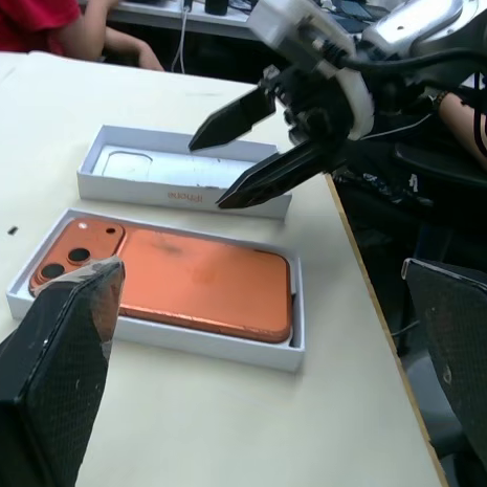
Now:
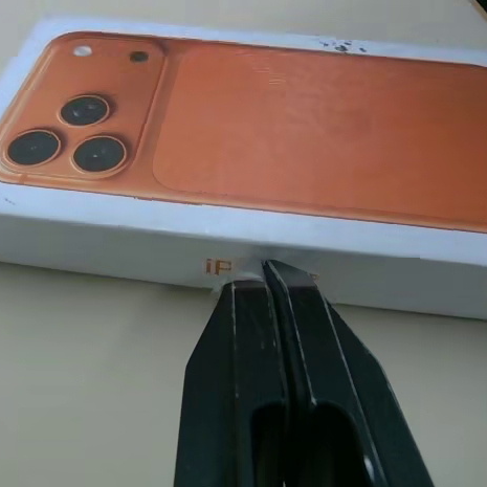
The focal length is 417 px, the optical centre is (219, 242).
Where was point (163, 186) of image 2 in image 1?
hidden
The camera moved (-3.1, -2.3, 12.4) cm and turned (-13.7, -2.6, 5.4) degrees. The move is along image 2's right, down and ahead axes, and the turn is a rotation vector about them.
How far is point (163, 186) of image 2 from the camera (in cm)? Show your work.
In image 1: hidden, so can't triangulate
Estimated depth ~ 10.9 cm
